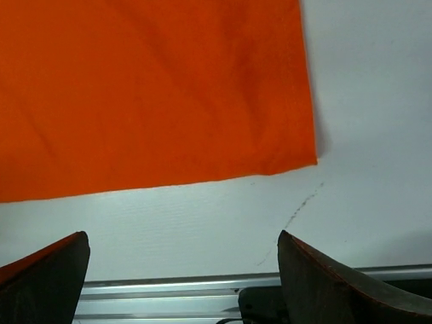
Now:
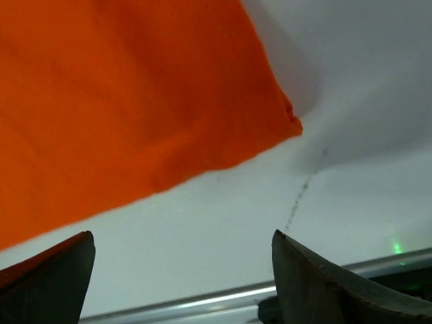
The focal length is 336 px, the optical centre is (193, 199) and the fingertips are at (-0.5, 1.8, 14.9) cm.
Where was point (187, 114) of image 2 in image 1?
[257, 125]
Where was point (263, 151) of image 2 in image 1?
[294, 169]
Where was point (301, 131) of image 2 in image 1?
[316, 163]
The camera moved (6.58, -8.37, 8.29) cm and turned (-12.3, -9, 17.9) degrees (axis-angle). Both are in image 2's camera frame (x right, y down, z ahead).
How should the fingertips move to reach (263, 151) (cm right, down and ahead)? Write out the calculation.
Match in image 1: (294, 169)
Lens distortion: small
With the camera's turn undone = (294, 169) rotated by (12.3, 9, -17.9) degrees = (334, 48)
Shift in y = 48 - 151 = -103 px
Pixels from centre = 48 - 199 = -151 px
Depth = (focal length * move down - pixels from centre * move ahead) / shift = (336 * (-8.37) - (-151) * 8.29) / (-103) = (-2812.32 - (-1251.79)) / (-103) = -1560.53 / (-103) = 15.2 cm
Right of the camera = (x - centre x) * depth / focal length = (263 - 193) * 15.2 / 336 = 3.2 cm
Down from the camera = (y - centre y) * depth / focal length = (151 - 199) * 15.2 / 336 = -2.2 cm
Offset = (right, down, depth) - fingertips = (3.2, -2.2, 15.2) - (-0.5, 1.8, 14.9) = (3.7, -4.0, 0.3) cm
Between the fingers? no
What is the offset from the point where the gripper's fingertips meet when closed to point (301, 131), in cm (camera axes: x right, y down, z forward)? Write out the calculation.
Match in image 1: (316, 163)
Lens distortion: small
With the camera's turn undone = (316, 163) rotated by (12.3, 9, -17.9) degrees = (357, 31)
Shift in y = 31 - 131 = -100 px
Pixels from centre = 31 - 199 = -168 px
Depth = (focal length * move down - pixels from centre * move ahead) / shift = (336 * (-8.37) - (-168) * 8.29) / (-100) = (-2812.32 - (-1392.72)) / (-100) = -1419.6 / (-100) = 14.2 cm
Right of the camera = (x - centre x) * depth / focal length = (301 - 193) * 14.2 / 336 = 4.6 cm
Down from the camera = (y - centre y) * depth / focal length = (131 - 199) * 14.2 / 336 = -2.9 cm
Offset = (right, down, depth) - fingertips = (4.6, -2.9, 14.2) - (-0.5, 1.8, 14.9) = (5.1, -4.7, -0.7) cm
Between the fingers? no
